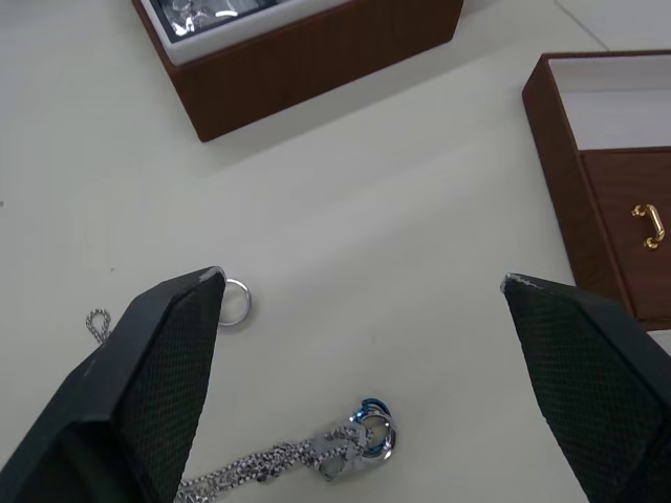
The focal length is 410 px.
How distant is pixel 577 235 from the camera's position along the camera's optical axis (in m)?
0.188

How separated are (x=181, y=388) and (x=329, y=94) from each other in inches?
8.20

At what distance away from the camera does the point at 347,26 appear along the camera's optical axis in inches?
8.28

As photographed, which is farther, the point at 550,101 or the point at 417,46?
the point at 417,46

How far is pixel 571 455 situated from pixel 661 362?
26 millimetres

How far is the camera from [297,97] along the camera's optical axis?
23.6 cm

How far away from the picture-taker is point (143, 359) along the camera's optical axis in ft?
0.199

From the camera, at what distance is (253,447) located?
16.6 cm

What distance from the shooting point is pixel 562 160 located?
19.9cm

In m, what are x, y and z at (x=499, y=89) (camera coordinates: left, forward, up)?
(-0.100, 0.245, 0.098)

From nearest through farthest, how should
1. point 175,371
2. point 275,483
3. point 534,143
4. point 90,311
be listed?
point 175,371
point 275,483
point 90,311
point 534,143

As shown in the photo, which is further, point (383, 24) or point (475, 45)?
point (475, 45)

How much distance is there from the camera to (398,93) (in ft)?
0.802

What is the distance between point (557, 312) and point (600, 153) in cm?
15.0

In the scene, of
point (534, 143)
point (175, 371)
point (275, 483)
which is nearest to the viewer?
point (175, 371)

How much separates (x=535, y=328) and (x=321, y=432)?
4.39 inches

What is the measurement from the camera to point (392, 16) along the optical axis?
8.59 inches

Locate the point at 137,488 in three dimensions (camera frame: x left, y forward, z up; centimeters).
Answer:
(2.9, 6.0, -3.6)

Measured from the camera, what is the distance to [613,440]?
0.211 feet

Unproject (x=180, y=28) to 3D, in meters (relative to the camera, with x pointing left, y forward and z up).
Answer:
(0.071, 0.187, 0.103)

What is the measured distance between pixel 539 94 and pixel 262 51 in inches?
5.82

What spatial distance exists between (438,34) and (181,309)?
0.244 metres

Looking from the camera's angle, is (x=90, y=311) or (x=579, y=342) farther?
(x=90, y=311)
